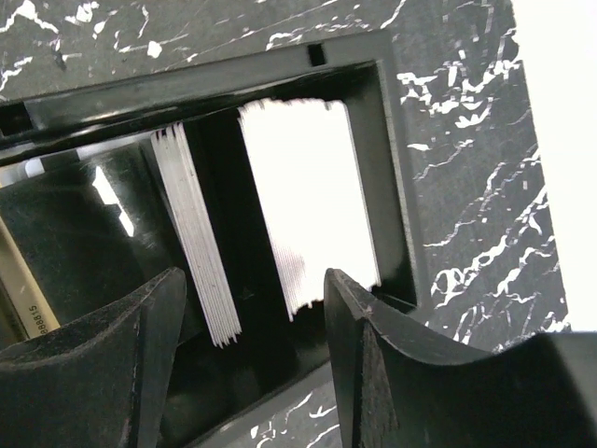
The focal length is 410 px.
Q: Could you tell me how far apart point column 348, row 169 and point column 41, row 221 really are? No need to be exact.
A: 0.13m
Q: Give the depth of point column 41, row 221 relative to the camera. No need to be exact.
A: 0.15m
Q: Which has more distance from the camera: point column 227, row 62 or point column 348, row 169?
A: point column 348, row 169
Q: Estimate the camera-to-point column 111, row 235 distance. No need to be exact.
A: 0.17m
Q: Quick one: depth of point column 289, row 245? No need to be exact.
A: 0.16m
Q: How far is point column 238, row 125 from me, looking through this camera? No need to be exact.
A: 0.15m
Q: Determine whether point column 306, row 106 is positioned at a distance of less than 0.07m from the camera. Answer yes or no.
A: no
